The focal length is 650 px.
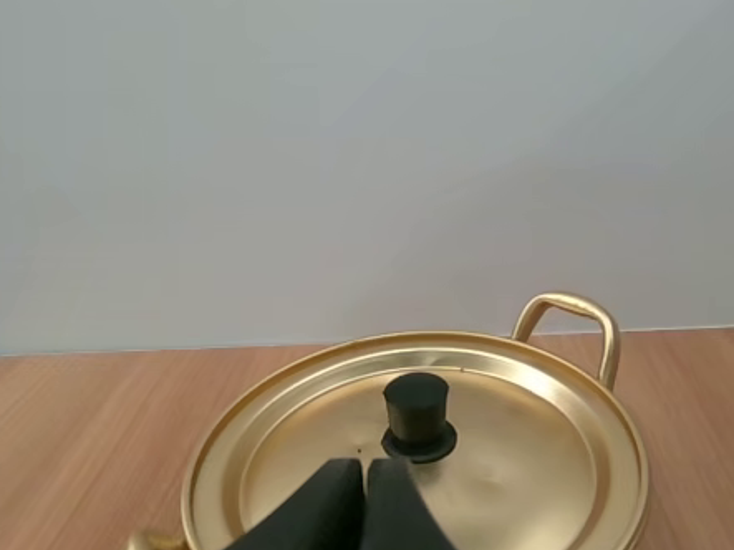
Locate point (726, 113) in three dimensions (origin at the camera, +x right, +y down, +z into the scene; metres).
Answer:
(0.209, -0.095, 0.361)

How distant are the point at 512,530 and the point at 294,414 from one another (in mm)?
106

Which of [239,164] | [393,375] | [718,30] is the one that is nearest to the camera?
[393,375]

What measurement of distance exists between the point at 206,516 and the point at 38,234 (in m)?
0.298

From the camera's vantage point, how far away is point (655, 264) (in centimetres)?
40.4

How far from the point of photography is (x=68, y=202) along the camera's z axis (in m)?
0.428

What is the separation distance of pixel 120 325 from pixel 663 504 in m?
0.365

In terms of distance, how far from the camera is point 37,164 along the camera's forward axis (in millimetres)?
419

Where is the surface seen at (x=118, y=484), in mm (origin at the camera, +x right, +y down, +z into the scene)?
(-129, 109, 342)

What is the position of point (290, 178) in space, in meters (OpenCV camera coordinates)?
(-0.045, -0.058, 0.406)

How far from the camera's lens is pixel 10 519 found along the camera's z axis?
32.8cm

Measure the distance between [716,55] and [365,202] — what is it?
219 millimetres

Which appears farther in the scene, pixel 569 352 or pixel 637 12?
pixel 569 352

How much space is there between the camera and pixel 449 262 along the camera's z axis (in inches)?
16.47

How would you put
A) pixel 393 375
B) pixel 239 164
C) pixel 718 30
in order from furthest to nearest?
pixel 239 164 > pixel 718 30 > pixel 393 375

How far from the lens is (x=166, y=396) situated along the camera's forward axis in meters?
0.414

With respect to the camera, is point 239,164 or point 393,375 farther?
point 239,164

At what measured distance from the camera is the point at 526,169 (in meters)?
0.388

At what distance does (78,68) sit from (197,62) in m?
0.069

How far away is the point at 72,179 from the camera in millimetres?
421

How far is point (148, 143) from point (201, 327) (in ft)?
0.416

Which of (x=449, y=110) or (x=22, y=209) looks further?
(x=22, y=209)

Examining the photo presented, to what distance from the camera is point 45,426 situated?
398 millimetres
